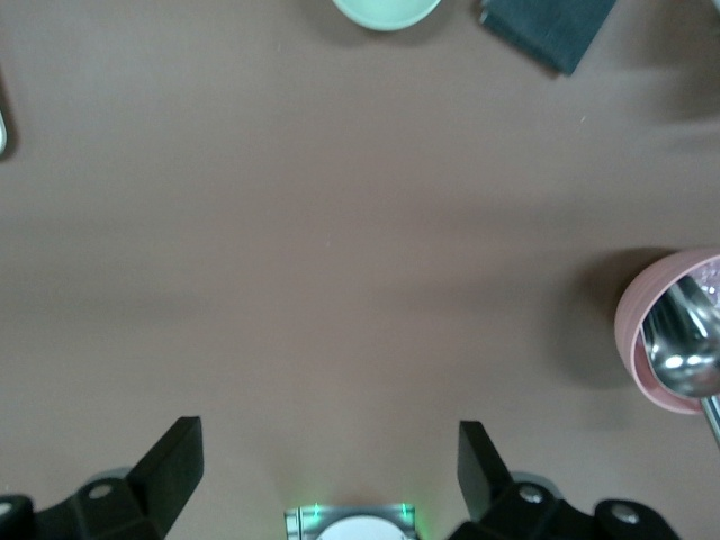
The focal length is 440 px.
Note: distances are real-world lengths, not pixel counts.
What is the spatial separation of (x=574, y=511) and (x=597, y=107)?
0.475m

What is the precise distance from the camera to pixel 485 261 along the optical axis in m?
0.520

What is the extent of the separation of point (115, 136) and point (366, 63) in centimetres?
27.5

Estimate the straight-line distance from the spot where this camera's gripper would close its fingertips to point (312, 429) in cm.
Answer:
46.0

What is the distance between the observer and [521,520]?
0.095 m

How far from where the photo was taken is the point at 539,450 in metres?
0.621

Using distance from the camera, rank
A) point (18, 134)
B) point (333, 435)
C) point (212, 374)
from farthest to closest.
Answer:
point (333, 435) > point (212, 374) > point (18, 134)

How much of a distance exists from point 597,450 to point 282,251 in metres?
0.531

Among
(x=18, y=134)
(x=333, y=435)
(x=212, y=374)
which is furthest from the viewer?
(x=333, y=435)

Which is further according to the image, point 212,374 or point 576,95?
point 212,374

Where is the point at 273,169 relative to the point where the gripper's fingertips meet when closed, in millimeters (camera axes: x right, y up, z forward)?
(-86, 172, 311)

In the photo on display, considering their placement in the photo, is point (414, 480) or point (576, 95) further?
point (414, 480)

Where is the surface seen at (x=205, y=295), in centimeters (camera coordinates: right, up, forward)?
(-18.9, -2.8, 52.1)

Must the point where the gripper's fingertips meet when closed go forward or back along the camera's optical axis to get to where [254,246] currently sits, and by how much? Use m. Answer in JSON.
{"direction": "forward", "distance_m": 0.339}

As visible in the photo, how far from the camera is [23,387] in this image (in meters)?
0.554

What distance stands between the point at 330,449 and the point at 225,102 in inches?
18.18

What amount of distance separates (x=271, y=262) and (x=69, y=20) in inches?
12.11

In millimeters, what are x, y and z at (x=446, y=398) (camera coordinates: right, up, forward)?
(112, -171, 585)

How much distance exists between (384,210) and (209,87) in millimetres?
223

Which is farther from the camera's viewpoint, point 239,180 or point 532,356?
point 532,356

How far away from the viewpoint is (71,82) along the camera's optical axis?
43.7 centimetres

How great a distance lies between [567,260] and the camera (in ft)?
1.718

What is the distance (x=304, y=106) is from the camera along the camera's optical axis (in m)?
0.454

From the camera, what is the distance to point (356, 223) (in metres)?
0.498

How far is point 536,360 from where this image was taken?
0.570 metres

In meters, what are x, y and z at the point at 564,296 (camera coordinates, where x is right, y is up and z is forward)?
(0.250, -0.031, 0.539)

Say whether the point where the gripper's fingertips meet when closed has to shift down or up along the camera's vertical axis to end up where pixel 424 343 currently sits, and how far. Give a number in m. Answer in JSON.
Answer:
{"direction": "down", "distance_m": 0.032}
